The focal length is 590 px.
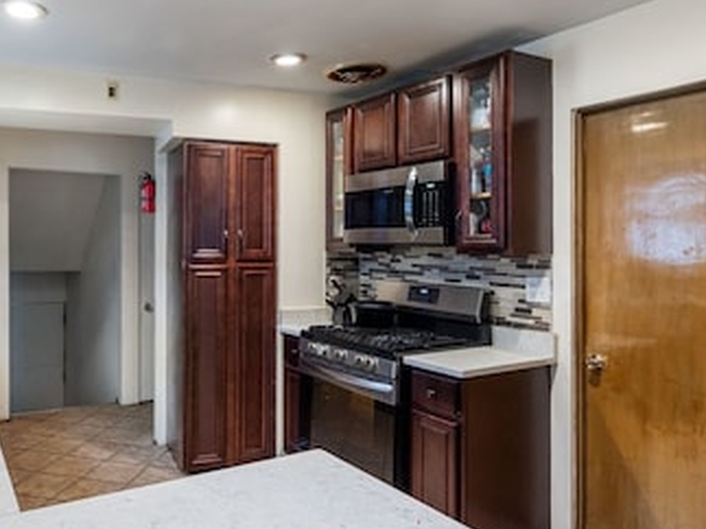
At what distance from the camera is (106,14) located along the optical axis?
7.47 feet

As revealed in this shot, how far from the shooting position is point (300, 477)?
1.25 metres

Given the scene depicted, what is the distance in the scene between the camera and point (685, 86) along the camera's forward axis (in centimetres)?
249

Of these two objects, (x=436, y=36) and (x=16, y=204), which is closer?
(x=436, y=36)

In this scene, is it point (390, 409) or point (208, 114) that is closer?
point (390, 409)

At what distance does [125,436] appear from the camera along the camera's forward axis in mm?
4019

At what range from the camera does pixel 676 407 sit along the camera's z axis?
261cm

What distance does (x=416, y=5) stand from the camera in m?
2.45

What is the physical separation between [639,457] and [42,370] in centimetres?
514

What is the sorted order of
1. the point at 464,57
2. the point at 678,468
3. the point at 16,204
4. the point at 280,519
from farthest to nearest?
the point at 16,204
the point at 464,57
the point at 678,468
the point at 280,519

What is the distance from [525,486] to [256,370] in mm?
1575

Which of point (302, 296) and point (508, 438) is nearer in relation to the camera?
point (508, 438)

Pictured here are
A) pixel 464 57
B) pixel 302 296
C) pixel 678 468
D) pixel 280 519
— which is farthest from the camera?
pixel 302 296

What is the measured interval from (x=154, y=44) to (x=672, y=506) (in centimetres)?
295

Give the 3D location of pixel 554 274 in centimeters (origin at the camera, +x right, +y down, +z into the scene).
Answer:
(87, 4, 292)

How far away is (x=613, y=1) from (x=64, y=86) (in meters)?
2.56

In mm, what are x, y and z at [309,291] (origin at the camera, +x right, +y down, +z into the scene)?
(-309, 173, 3795)

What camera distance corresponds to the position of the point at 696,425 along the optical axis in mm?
2553

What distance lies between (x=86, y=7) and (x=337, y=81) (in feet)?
5.30

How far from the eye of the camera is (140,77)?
124 inches

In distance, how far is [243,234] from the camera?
3516mm

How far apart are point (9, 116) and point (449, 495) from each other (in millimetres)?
2910

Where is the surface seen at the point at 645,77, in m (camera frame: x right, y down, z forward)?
(1.11, -0.74, 2.58)
